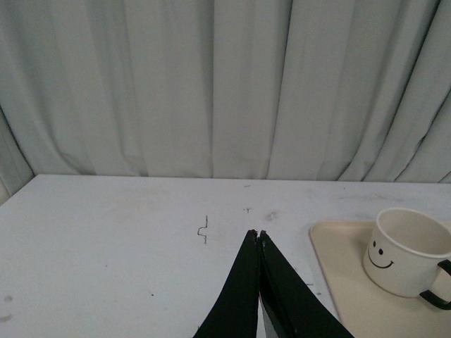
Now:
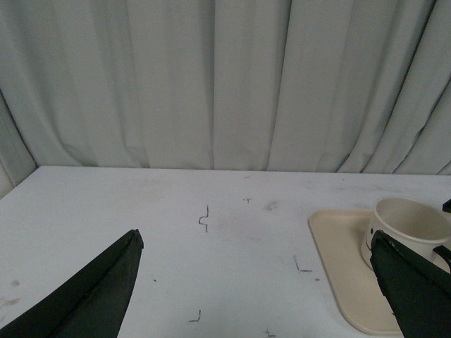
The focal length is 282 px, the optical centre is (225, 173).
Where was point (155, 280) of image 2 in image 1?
[153, 295]
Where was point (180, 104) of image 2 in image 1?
[178, 113]
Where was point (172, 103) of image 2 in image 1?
[171, 111]
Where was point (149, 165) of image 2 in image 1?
[148, 174]
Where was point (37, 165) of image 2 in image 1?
[34, 174]
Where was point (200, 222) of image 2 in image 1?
[199, 233]
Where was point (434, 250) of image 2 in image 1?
[438, 264]
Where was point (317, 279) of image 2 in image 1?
[319, 293]
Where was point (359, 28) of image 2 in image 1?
[359, 37]
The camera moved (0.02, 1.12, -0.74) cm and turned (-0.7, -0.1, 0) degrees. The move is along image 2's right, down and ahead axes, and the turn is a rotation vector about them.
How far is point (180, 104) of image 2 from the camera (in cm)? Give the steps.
Match in image 1: (178, 113)
Lens distortion: small
Without the rotation = (178, 113) rotated by (0.7, 0.1, 0) degrees = (178, 109)
Parallax in y = 109 - 104 = 5 px, too small to triangulate
Depth by eye: about 51.9 cm
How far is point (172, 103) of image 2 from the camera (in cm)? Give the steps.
Match in image 1: (171, 111)
Lens distortion: small
Without the rotation = (171, 111) rotated by (0.7, 0.1, 0) degrees = (171, 107)
Parallax in y = 107 - 103 = 4 px, too small to triangulate
Depth by eye: about 51.6 cm
